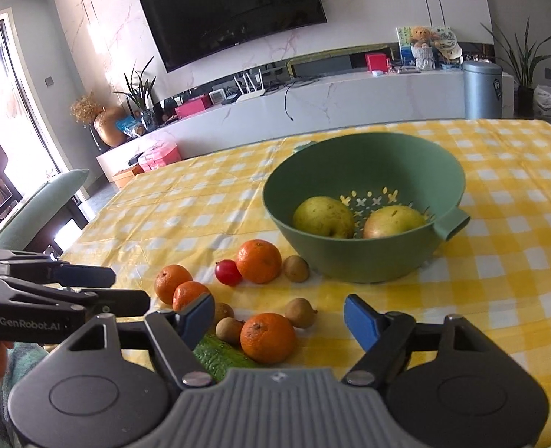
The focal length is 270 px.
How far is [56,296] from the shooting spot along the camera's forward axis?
0.114 m

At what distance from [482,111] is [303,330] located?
5.347 feet

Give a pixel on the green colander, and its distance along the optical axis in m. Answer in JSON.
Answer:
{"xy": [364, 205], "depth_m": 0.341}

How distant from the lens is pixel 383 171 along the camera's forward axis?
1.071ft

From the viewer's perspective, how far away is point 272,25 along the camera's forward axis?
147.1 centimetres

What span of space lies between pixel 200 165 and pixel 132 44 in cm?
199.4

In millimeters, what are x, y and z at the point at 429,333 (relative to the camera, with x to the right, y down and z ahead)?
(52, 36, 78)

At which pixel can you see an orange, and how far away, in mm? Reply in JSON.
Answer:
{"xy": [268, 338], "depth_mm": 198}

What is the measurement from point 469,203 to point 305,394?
335mm

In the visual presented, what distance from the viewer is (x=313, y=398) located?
48mm

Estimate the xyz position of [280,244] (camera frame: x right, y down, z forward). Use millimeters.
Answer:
(6, 24, 328)

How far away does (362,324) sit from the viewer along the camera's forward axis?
105mm

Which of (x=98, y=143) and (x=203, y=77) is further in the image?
(x=98, y=143)

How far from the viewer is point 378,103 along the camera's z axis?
1.509 meters

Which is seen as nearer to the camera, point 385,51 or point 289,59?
point 385,51

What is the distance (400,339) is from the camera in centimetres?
7.3

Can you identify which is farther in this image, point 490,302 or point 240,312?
point 240,312

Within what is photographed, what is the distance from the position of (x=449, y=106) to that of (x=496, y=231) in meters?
1.603

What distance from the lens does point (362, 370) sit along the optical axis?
0.059 metres
